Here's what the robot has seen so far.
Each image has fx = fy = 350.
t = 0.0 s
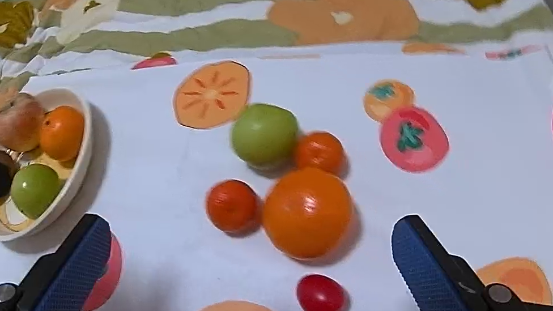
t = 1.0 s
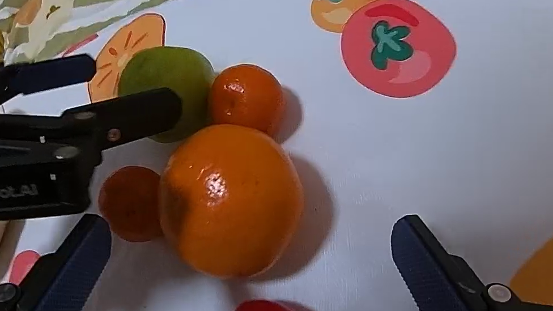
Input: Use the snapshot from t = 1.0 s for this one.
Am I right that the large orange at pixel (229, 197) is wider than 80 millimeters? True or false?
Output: False
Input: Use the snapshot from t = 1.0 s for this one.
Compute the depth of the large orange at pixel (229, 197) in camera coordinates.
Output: Approx. 116 millimeters
